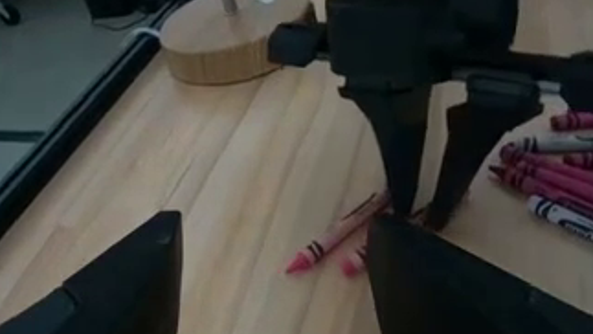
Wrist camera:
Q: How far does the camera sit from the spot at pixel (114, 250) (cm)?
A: 8.5 centimetres
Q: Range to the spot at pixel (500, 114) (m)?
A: 0.274 metres
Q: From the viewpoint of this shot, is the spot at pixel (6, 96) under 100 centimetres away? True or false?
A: false
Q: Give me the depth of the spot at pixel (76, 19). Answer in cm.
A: 318.4 centimetres
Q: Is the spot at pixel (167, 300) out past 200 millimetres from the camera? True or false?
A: false
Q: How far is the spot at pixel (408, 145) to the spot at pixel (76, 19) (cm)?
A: 325.1 centimetres
